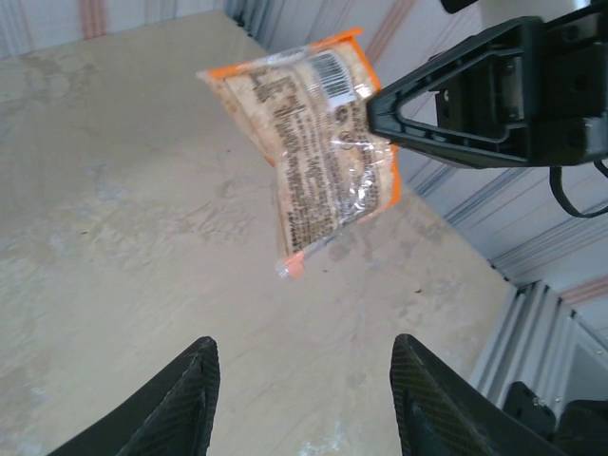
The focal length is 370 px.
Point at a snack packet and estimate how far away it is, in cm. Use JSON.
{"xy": [296, 100], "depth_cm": 14.2}
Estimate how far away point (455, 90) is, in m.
0.19
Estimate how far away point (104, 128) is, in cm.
46.0
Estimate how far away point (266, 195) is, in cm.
50.4
